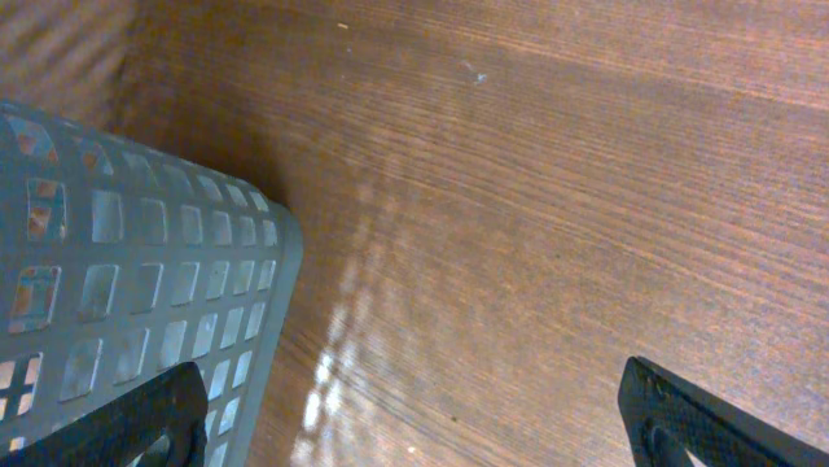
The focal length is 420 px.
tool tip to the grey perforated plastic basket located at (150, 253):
166 mm
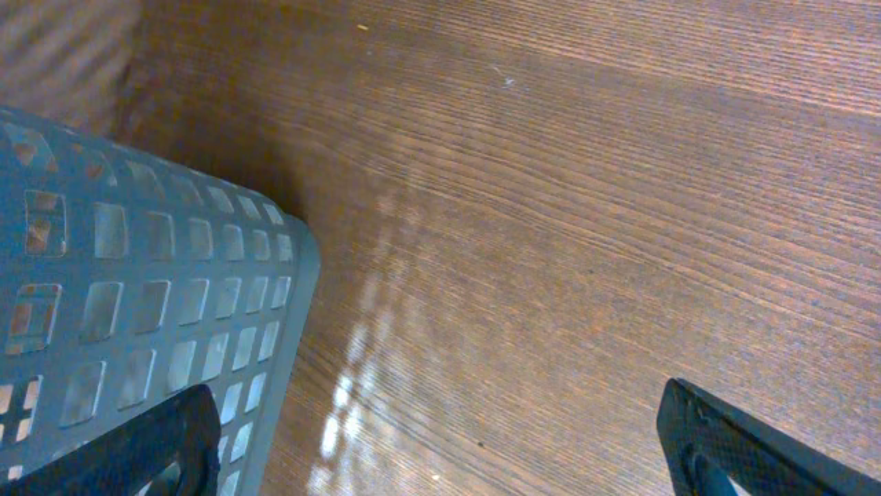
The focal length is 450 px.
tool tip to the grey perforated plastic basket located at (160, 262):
167 mm
